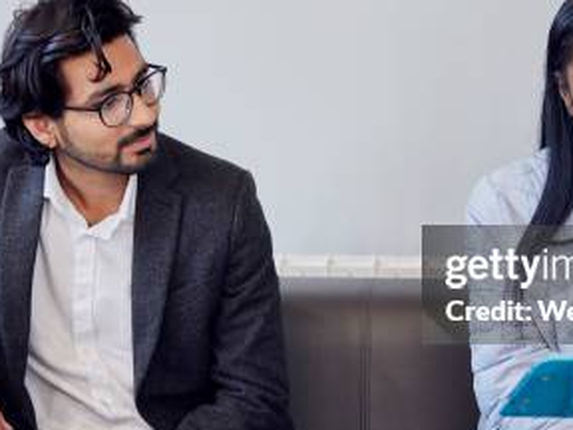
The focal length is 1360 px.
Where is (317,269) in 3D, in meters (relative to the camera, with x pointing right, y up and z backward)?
(0.06, -0.11, -2.72)

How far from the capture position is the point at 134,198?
219 centimetres

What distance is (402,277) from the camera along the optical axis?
2.68 m

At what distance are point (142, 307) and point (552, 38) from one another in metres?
0.79

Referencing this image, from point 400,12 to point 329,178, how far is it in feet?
1.19

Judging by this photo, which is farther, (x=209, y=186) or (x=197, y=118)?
(x=197, y=118)

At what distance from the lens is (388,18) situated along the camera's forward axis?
8.75 ft

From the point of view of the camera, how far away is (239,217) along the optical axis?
220cm

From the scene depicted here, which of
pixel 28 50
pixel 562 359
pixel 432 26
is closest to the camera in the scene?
pixel 562 359

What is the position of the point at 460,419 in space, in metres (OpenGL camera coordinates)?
(0.31, -0.36, -2.44)

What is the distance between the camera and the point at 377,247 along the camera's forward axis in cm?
277

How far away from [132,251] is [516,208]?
0.62 meters

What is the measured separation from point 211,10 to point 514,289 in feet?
2.98

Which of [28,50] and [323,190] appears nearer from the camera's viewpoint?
[28,50]

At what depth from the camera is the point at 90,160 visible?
2143mm

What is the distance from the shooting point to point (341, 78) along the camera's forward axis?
2.71m

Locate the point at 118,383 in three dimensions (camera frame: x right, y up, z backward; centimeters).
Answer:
(-27, -27, -220)

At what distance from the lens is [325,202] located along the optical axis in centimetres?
276

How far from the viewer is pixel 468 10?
2645mm

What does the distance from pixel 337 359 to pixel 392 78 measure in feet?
1.93

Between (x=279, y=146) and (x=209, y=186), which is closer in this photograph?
(x=209, y=186)

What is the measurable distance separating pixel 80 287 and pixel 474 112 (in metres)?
0.92

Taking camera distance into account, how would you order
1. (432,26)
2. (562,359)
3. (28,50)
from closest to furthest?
(562,359), (28,50), (432,26)
